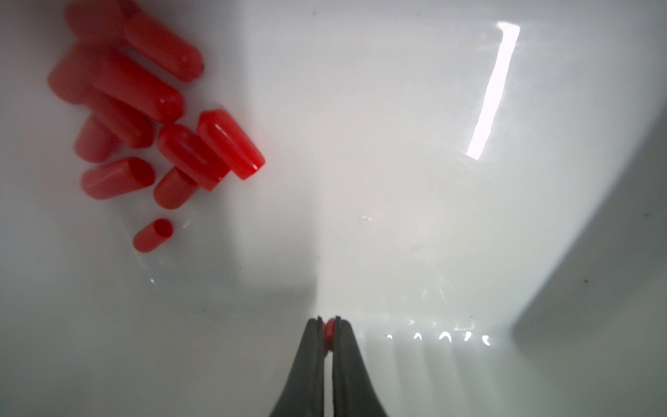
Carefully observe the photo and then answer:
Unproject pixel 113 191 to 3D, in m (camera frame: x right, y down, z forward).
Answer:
(-0.082, -0.005, 0.088)

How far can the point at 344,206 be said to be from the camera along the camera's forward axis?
0.094 meters

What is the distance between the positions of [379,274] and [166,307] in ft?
0.361

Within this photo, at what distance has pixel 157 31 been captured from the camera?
2.64 inches

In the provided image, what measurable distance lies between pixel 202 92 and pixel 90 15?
3.2 centimetres

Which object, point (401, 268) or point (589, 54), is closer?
point (589, 54)

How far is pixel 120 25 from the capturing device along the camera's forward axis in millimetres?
66

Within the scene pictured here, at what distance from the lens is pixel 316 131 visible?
0.263 ft

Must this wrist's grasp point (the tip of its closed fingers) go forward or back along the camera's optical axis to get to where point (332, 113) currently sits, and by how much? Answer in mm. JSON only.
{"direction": "back", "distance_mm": 18}

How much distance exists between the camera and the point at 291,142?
8.3cm

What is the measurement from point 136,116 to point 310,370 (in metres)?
0.095

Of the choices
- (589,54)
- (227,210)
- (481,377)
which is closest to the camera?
(589,54)

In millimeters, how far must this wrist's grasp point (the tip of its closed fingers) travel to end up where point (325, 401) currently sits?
33

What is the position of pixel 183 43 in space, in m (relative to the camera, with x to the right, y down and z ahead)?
(-0.043, -0.044, 0.069)

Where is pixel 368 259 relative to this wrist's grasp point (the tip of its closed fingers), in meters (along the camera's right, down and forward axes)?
(0.017, -0.027, 0.011)

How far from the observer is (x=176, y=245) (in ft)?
0.358

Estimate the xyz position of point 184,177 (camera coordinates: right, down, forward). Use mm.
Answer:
(-54, -9, 86)

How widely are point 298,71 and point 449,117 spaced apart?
0.050 m

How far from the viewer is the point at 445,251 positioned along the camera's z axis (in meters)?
0.102

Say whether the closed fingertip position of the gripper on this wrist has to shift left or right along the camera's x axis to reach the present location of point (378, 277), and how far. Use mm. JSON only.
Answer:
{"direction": "right", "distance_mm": 23}

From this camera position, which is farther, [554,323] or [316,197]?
[554,323]

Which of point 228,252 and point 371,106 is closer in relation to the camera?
point 371,106

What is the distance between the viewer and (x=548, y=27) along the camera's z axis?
6.3 cm

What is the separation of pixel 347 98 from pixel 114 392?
0.459 ft

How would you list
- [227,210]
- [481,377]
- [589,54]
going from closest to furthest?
1. [589,54]
2. [227,210]
3. [481,377]

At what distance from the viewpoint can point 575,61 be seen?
2.61 inches

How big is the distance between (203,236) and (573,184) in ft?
0.487
